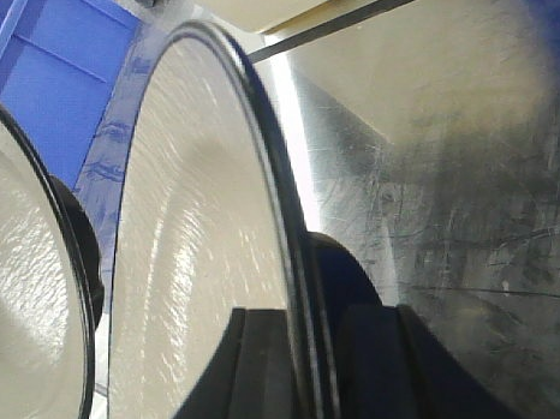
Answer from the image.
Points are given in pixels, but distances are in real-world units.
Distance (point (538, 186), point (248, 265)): 0.187 m
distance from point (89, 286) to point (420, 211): 0.193 m
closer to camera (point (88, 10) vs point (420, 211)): Point (420, 211)
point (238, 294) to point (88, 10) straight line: 0.848 m
